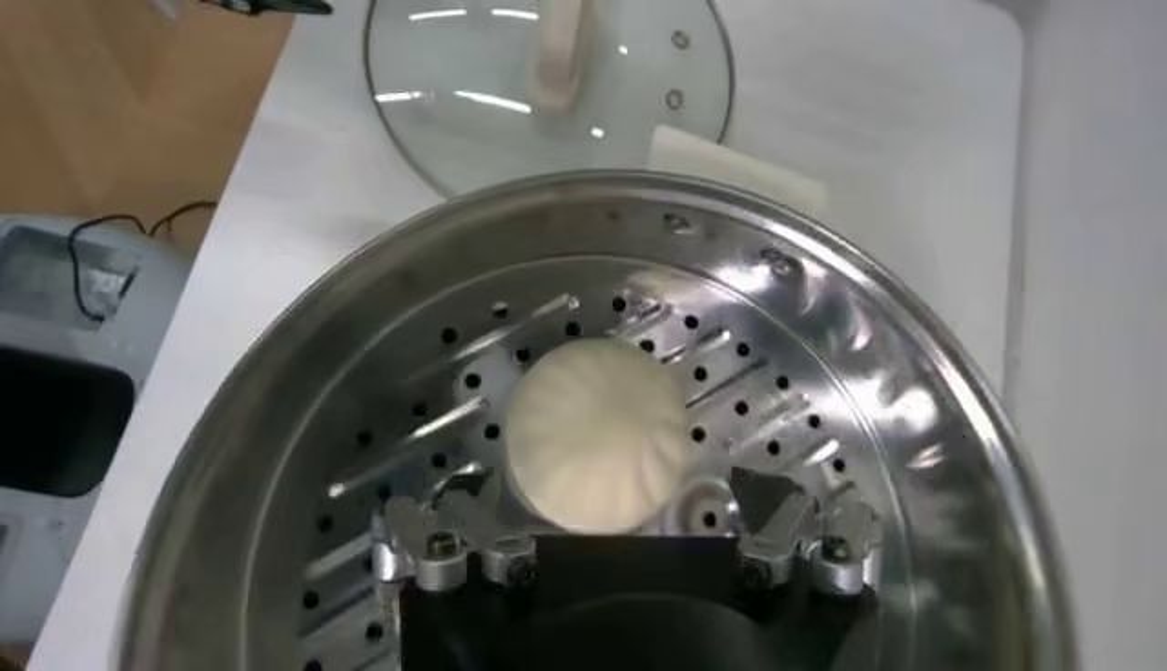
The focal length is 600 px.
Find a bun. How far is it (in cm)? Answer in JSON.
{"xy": [600, 436], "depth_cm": 21.6}
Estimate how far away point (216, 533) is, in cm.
18.9
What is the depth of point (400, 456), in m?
0.245
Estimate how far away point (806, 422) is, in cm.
27.4
